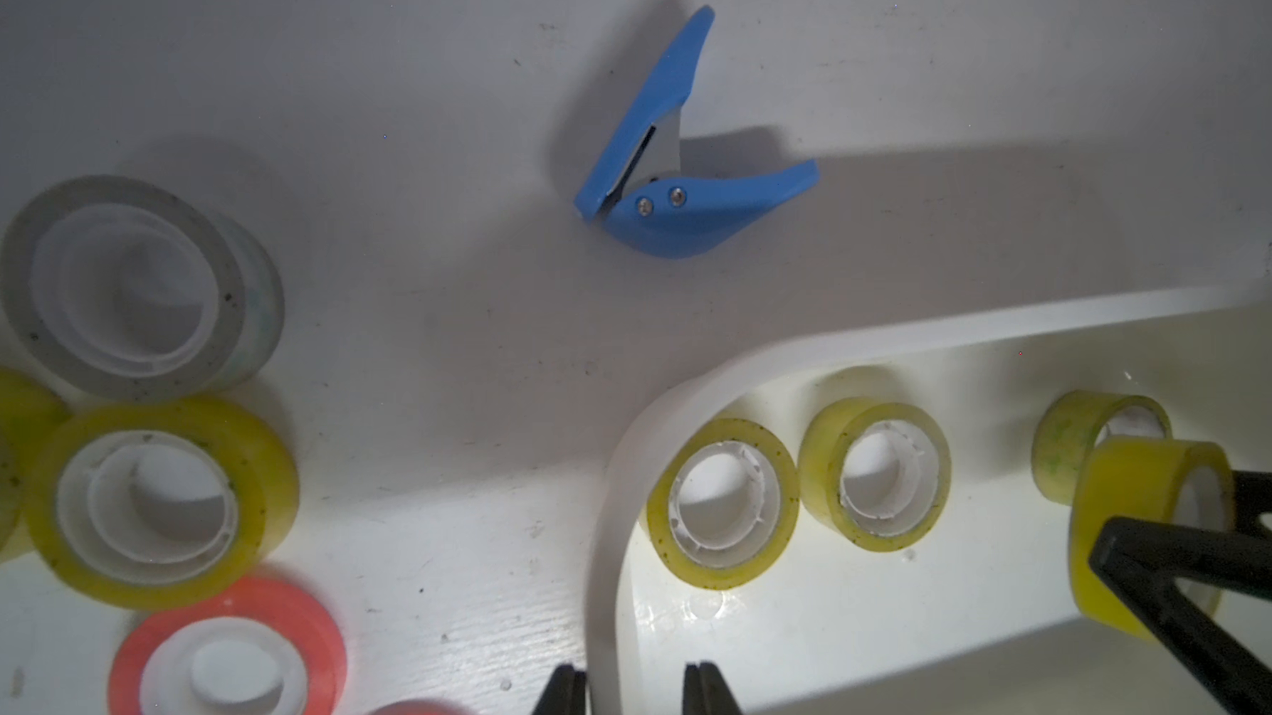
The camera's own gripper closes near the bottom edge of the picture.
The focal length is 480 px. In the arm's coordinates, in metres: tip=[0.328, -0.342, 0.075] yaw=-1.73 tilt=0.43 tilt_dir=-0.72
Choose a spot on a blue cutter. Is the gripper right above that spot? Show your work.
Blue cutter: at (672, 178)
Spot straight below the gripper: (595, 559)
Gap right in the picture ≈ 0.018 m
Gap up in the picture ≈ 0.103 m
Picture right, in the arm's axes = (cos(yaw), sin(yaw)) = (cos(-1.73), sin(-1.73)) = (-0.159, -0.987)
Picture up, in the arm's axes = (-sin(yaw), cos(yaw)) = (0.987, -0.159)
Move = gap right × picture right + gap up × picture up = 0.018 × (-0.159, -0.987) + 0.103 × (0.987, -0.159) = (0.099, -0.034) m
Target = tip + move = (0.328, -0.342) + (0.099, -0.034) = (0.427, -0.376) m
Length of the move = √(0.099² + (-0.034)²) = 0.105 m
Lined up (within 0.02 m)? 0.105 ≥ 0.02, so no
